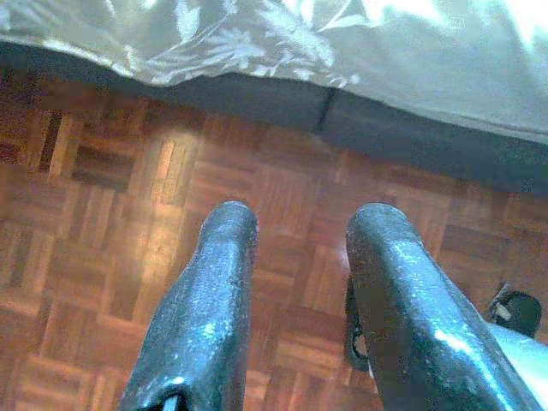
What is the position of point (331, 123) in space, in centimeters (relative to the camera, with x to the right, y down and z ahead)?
(7.6, -11.0, 46.3)

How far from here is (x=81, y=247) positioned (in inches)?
28.55

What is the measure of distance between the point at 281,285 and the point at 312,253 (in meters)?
0.090

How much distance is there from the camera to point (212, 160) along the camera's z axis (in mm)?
696

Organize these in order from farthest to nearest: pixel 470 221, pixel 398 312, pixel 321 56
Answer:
pixel 470 221
pixel 321 56
pixel 398 312

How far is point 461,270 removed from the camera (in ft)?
2.174

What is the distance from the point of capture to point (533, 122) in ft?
1.133

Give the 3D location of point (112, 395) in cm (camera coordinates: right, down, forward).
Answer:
(-34.1, 39.8, 72.2)

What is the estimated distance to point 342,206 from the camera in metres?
0.679

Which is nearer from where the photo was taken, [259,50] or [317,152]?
[259,50]

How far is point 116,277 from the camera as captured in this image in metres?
0.718

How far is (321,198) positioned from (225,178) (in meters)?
0.195

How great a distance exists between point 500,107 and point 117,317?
745 mm

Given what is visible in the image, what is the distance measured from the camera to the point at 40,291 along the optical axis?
2.409 ft

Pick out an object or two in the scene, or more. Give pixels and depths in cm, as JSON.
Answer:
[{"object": "parquet floor", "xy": [111, 223], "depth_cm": 71.7}]

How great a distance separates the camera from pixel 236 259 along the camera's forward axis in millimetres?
70

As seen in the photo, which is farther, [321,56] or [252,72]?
[252,72]

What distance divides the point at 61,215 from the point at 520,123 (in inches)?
31.62
